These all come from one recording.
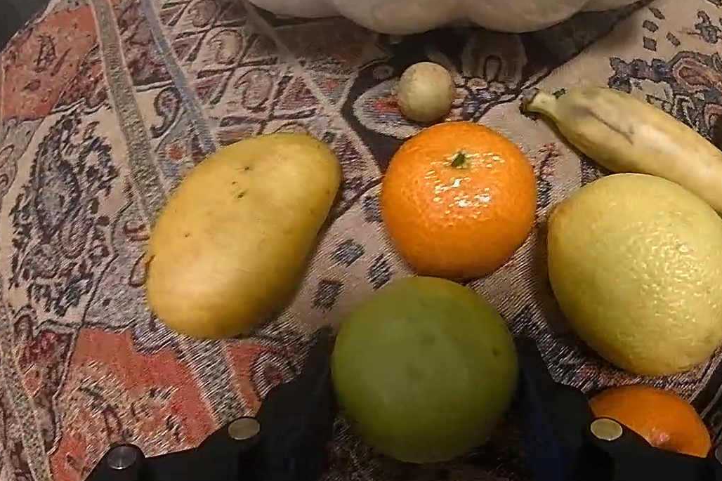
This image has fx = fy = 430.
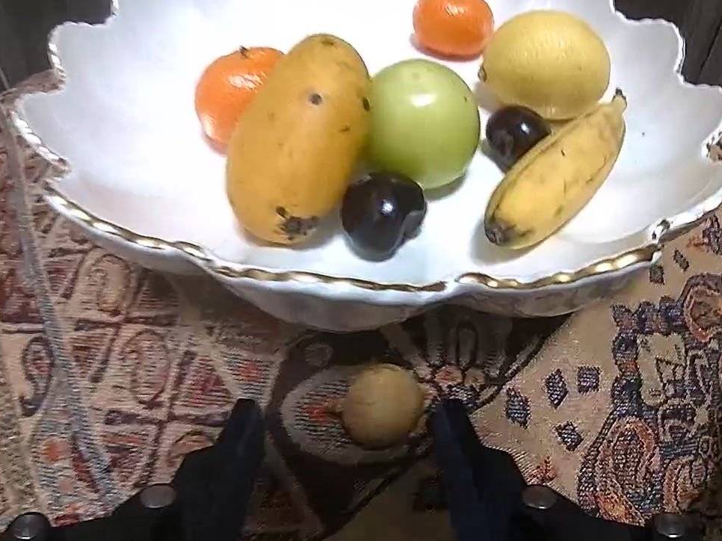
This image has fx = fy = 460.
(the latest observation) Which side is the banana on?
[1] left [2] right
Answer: [2]
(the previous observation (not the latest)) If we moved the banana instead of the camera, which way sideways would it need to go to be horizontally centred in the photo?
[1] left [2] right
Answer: [1]
